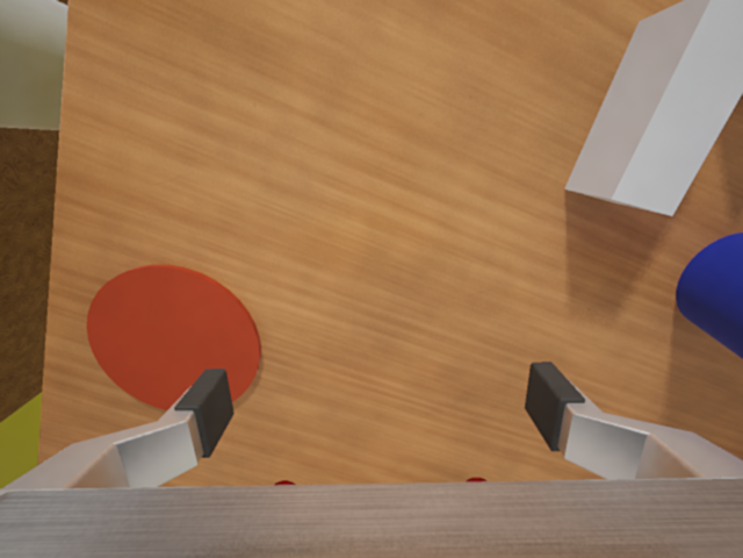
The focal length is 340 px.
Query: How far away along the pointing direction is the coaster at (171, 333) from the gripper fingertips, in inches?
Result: About 3.2 in.
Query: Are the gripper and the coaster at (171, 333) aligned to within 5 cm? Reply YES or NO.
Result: NO
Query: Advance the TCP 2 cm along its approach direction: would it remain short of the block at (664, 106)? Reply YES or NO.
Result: YES
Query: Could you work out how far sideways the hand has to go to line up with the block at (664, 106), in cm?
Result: 10.7 cm to the right to line up with the block at (664, 106).
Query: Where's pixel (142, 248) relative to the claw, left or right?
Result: Left, no doubt.
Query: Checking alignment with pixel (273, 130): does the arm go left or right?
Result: Confirmed: left.
